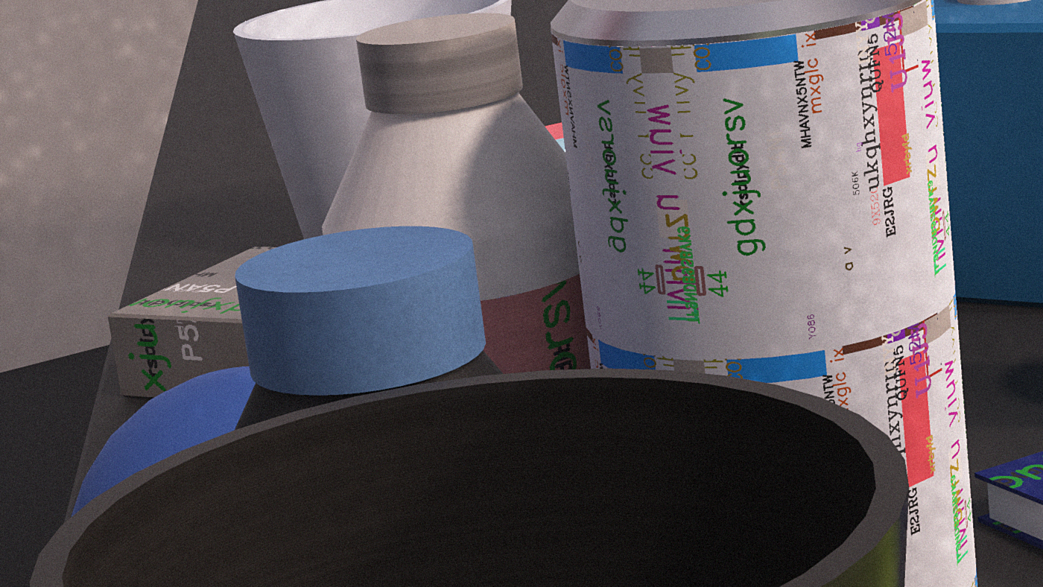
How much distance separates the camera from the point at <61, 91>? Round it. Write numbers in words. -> Two hundred ninety-six centimetres
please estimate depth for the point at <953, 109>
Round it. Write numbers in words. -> Sixty-one centimetres
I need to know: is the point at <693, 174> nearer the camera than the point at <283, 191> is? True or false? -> True
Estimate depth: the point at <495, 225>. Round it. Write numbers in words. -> Forty-three centimetres
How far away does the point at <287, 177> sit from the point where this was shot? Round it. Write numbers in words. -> Seventy-five centimetres
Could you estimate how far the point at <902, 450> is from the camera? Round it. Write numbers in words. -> Forty centimetres
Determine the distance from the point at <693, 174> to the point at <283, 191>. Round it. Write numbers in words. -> Forty-nine centimetres
